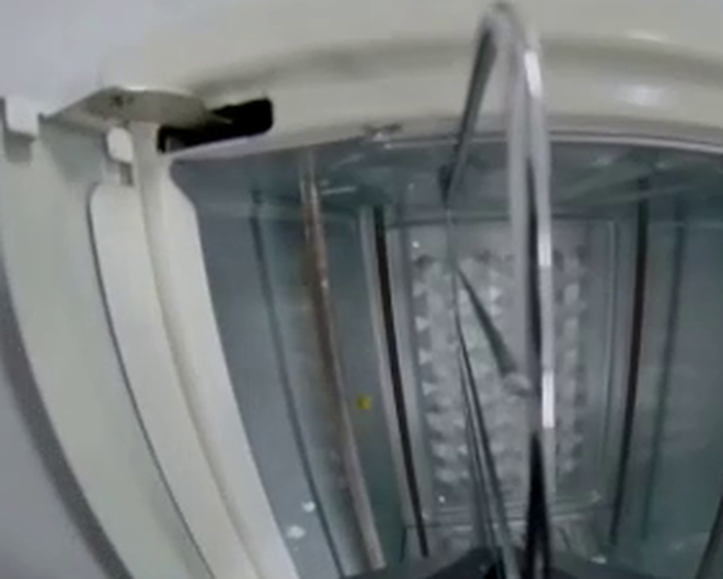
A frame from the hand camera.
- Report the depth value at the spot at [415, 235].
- ~12.3 inches
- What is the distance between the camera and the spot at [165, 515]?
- ~2.9 inches
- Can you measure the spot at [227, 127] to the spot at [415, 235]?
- ~9.6 inches
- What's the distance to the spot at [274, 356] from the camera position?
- ~6.1 inches
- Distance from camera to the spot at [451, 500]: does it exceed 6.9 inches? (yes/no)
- yes
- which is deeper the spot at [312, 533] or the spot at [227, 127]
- the spot at [312, 533]
